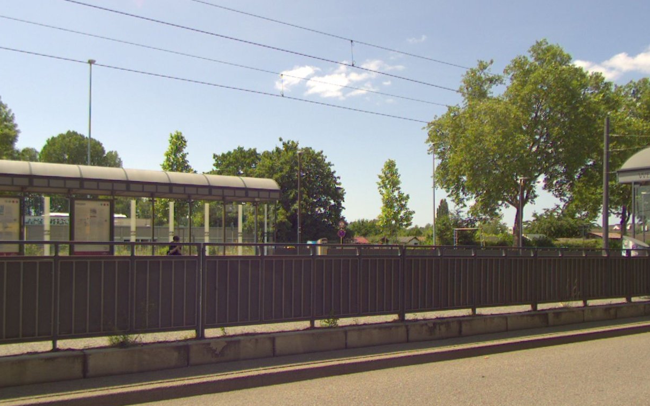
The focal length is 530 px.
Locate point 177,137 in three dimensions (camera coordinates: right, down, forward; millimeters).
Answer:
(-10332, -4436, 36158)

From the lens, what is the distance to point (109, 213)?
659 inches

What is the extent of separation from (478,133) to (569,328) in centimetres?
4169

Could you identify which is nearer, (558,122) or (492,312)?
(492,312)

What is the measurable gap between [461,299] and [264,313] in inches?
126

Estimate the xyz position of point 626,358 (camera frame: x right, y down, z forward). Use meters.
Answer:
(3.83, 1.93, 7.23)

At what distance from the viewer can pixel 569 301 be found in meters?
9.64

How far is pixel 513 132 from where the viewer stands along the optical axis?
46929mm

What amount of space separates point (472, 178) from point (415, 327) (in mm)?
45989

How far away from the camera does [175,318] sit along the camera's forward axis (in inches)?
200

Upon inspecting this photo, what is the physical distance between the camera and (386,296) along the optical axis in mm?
6825

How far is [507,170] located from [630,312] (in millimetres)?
36791

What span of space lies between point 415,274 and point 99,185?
36.7ft

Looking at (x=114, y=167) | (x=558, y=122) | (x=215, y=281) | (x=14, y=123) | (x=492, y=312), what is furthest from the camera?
(x=558, y=122)

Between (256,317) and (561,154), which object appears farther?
(561,154)

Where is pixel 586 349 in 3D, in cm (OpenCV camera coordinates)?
(355, 194, 765)

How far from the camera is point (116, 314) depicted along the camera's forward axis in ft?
15.7

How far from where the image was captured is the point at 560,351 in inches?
291

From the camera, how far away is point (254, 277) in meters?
5.68

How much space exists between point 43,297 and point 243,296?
203 cm

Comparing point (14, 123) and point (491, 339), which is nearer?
point (491, 339)

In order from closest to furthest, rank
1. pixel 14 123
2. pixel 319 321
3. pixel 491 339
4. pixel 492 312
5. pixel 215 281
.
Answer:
pixel 215 281
pixel 319 321
pixel 491 339
pixel 492 312
pixel 14 123

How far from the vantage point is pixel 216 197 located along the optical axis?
1928 cm
